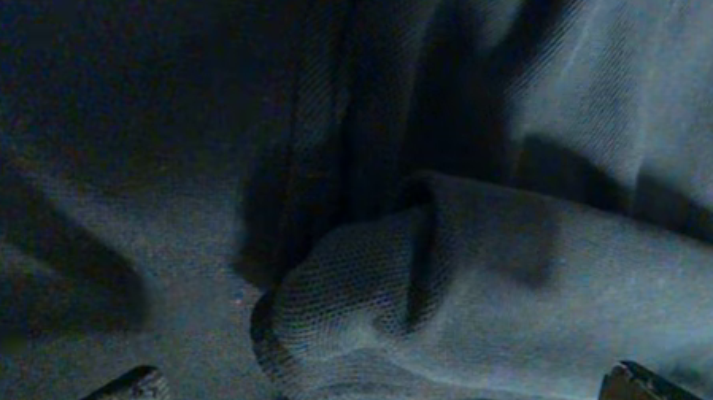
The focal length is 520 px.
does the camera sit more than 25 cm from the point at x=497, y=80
nope
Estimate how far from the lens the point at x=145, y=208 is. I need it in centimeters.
10.3 cm or so.
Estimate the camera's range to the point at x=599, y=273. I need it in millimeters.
About 110 mm from the camera.
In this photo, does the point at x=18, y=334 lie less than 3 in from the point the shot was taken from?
nope
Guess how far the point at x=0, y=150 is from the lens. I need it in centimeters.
I'd estimate 9.3 cm.
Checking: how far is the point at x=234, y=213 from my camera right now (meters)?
Looks like 0.109 m.
